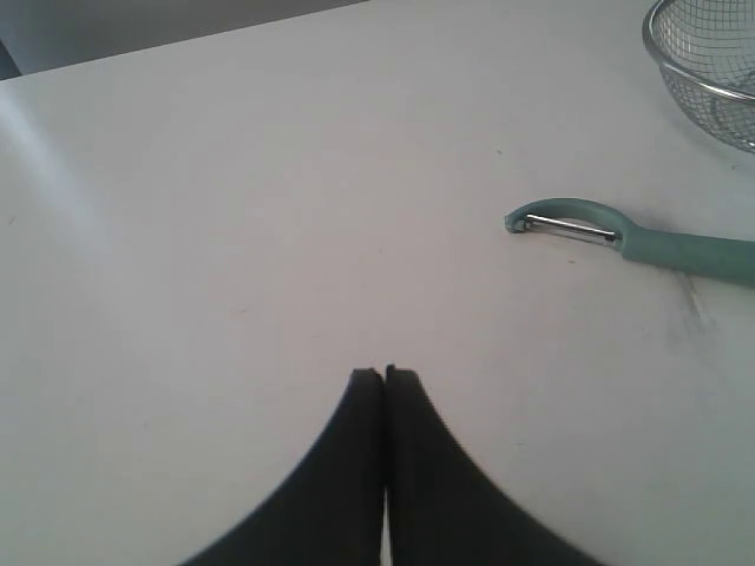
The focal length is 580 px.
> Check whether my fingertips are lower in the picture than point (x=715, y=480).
No.
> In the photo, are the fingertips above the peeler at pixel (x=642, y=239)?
No.
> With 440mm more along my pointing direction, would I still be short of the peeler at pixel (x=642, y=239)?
no
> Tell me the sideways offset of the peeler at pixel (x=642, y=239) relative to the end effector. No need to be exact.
I'd say 13cm right.
